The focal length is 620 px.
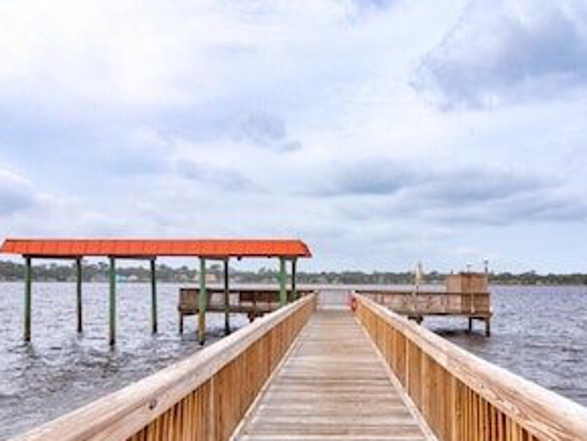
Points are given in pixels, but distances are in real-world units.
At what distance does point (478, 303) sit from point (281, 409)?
26.2 meters

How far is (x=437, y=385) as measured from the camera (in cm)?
544

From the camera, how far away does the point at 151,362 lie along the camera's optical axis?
2428 centimetres

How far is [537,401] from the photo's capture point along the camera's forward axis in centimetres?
242

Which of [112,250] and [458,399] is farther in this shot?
[112,250]

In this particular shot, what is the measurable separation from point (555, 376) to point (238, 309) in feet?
52.0

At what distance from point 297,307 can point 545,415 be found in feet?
39.3

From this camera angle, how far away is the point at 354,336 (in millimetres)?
15825

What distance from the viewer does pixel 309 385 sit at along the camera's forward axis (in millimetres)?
8771

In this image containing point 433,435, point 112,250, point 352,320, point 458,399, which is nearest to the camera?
point 458,399

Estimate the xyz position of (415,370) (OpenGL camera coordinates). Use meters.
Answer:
(1.46, -1.80, -7.09)

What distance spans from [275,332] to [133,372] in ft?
45.2

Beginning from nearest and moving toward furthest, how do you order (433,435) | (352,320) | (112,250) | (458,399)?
(458,399) < (433,435) < (352,320) < (112,250)

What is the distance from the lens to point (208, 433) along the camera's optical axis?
15.1ft

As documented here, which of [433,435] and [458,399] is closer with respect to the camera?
[458,399]

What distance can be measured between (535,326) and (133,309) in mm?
49113

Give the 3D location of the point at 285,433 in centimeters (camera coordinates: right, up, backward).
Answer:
(-7, -216, -604)

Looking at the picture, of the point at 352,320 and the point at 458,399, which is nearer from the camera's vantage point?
the point at 458,399

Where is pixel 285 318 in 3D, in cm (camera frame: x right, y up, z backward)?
(-12, -177, -1086)

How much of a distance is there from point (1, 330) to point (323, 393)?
3943 centimetres

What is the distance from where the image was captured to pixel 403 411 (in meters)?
6.95

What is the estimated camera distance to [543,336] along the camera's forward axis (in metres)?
35.5

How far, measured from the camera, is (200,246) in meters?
26.3
